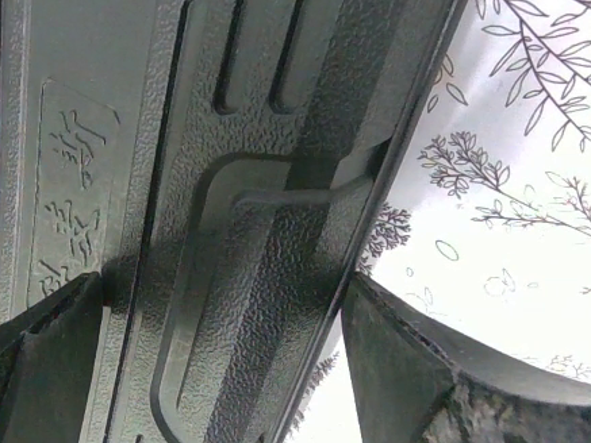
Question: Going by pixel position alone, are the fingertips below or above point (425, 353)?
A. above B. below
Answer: A

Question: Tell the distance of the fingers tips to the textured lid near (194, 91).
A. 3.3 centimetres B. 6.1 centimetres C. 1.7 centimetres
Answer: B

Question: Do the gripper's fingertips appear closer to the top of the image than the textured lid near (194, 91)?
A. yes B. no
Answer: B

